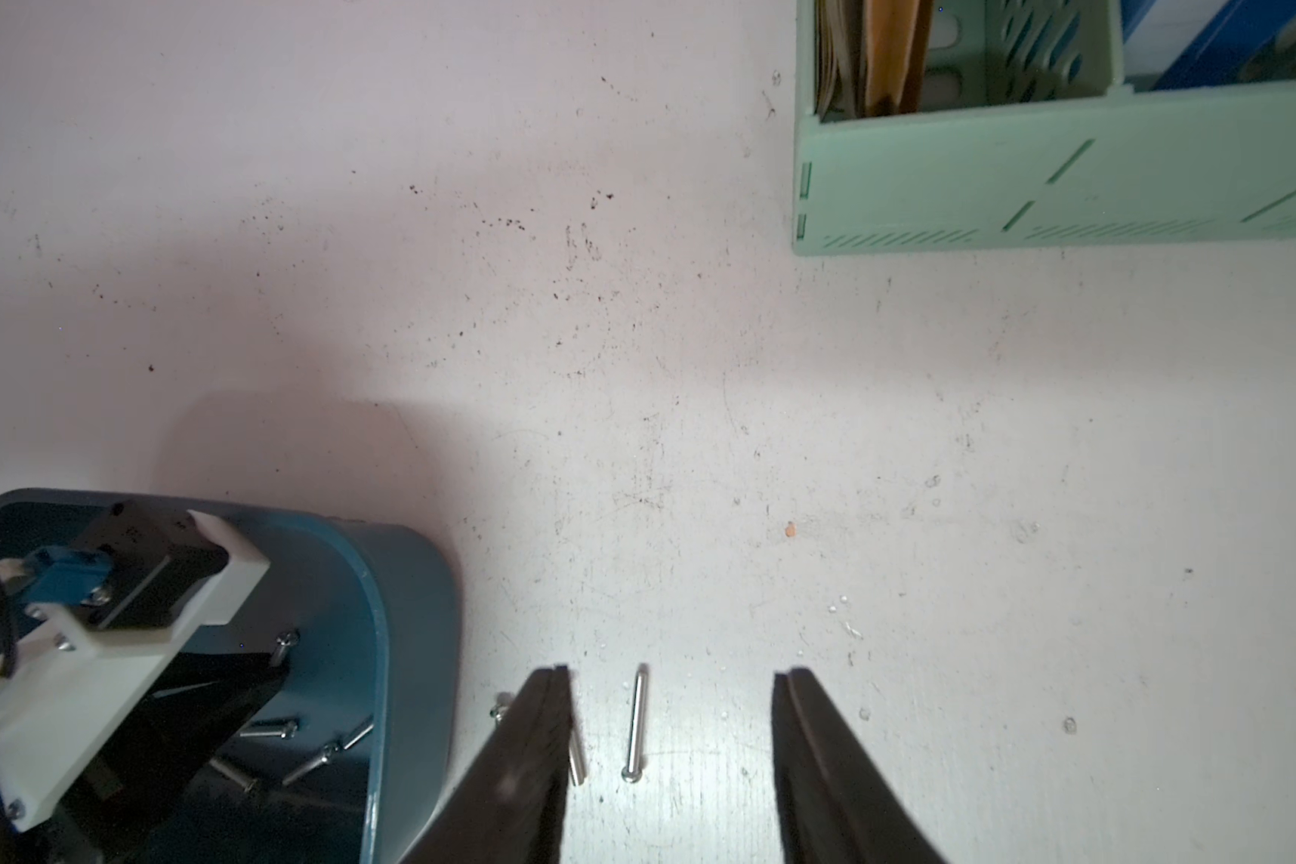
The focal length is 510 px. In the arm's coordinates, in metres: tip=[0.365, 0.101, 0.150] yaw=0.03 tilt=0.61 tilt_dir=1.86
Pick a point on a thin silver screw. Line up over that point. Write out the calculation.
Thin silver screw: at (632, 771)
Where the gripper would land: (740, 569)
Gap right in the picture ≈ -0.050 m
Gap up in the picture ≈ -0.085 m
Picture right, in the arm's axes = (cos(yaw), sin(yaw)) = (cos(0.03), sin(0.03)) = (1.000, 0.030)
Picture up, in the arm's axes = (-sin(yaw), cos(yaw)) = (-0.030, 1.000)
Move = gap right × picture right + gap up × picture up = -0.050 × (1.000, 0.030) + (-0.085) × (-0.030, 1.000) = (-0.047, -0.087) m
Goal = tip + move = (0.365, 0.101) + (-0.047, -0.087) = (0.318, 0.014) m
Length of the move = √((-0.047)² + (-0.087)²) = 0.099 m
Lined up already (within 0.02 m)? 0.099 ≥ 0.02, so no
